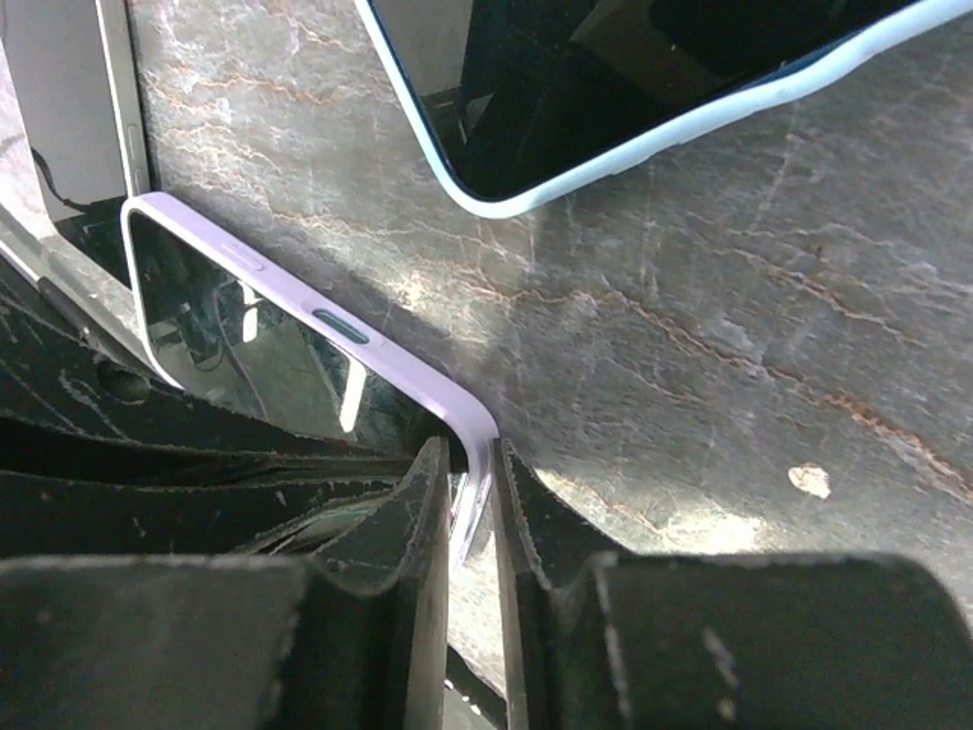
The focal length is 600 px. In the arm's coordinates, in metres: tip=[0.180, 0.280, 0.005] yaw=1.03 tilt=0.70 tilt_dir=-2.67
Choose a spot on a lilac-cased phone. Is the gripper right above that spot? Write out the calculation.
Lilac-cased phone: pixel (389, 361)
Going straight down, the gripper lands at: (475, 449)
Gap right in the image ≈ -0.026 m
Gap up in the image ≈ 0.018 m
Image right, in the arm's axes = (cos(yaw), sin(yaw)) = (cos(1.03), sin(1.03)) = (0.515, 0.857)
Image up, in the arm's axes = (-sin(yaw), cos(yaw)) = (-0.857, 0.515)
Move = gap right × image right + gap up × image up = -0.026 × (0.515, 0.857) + 0.018 × (-0.857, 0.515) = (-0.029, -0.013) m
New position = tip + move = (0.180, 0.280) + (-0.029, -0.013) = (0.151, 0.267) m
Length of the move = √((-0.029)² + (-0.013)²) = 0.032 m
Lined up (within 0.02 m)? 0.032 ≥ 0.02, so no
